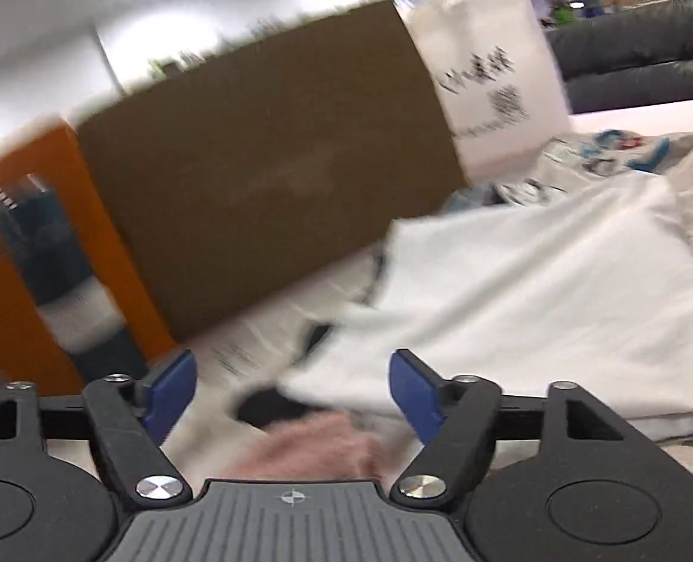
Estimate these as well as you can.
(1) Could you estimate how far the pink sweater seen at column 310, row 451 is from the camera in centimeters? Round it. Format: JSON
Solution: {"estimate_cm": 18}
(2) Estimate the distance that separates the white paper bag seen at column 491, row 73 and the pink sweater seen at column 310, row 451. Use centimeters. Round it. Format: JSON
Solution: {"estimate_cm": 56}
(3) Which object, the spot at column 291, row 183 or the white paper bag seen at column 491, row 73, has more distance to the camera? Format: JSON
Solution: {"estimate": "white paper bag seen at column 491, row 73"}
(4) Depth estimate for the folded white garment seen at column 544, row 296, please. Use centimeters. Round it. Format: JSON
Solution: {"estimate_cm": 21}
